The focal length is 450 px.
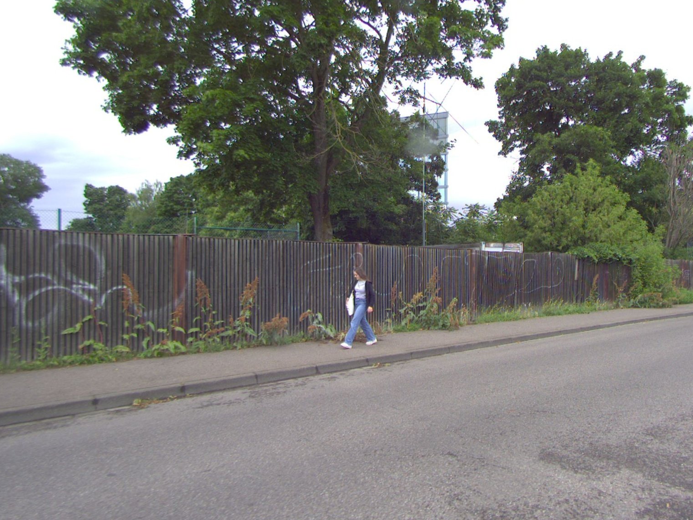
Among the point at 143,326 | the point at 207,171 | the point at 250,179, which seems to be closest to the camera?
the point at 143,326

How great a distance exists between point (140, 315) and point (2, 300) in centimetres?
188

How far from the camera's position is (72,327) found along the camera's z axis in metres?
7.57

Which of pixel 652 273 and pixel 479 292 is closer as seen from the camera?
pixel 479 292

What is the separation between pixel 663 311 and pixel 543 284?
14.1ft

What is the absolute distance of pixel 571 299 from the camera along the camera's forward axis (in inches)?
628

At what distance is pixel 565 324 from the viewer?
11292 millimetres

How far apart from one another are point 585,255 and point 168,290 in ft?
47.3

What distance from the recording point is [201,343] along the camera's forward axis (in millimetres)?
8395

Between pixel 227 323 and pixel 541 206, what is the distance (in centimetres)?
1880

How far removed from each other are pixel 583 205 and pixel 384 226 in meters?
13.2

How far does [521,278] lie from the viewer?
1417 cm

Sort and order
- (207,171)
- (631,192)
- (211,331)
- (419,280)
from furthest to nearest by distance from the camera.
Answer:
(631,192) > (207,171) > (419,280) > (211,331)

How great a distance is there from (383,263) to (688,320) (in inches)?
364

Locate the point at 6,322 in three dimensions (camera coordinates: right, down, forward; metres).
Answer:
(-5.12, 0.92, 7.19)

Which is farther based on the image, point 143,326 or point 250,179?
point 250,179

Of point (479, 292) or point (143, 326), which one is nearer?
point (143, 326)

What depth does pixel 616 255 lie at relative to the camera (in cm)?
1766

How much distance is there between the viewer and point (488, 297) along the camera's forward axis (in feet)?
43.7

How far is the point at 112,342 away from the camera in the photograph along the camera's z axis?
781cm

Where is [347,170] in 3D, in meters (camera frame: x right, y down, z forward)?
(0.05, -3.73, 19.60)

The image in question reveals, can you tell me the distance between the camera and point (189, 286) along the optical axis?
338 inches

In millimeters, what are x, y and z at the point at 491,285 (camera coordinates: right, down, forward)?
(4413, 754, 13312)
